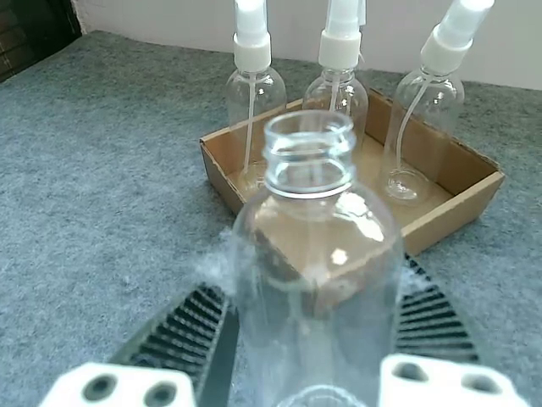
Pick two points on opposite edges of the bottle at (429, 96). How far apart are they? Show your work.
True span ≈ 3.8 cm
Endpoints: (398, 87), (461, 106)
Apparent span = sqrt((461 - 398)^2 + (106 - 87)^2) = 66 px
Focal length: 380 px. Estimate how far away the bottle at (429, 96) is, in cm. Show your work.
Depth = focal length * true span / apparent span = 380 * 3.8 / 66 = 21.9 cm
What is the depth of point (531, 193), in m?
0.290
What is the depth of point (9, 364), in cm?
21.8
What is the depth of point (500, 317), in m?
0.223
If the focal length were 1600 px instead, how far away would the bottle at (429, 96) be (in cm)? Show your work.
Depth = focal length * true span / apparent span = 1600 * 3.8 / 66 = 92.1 cm
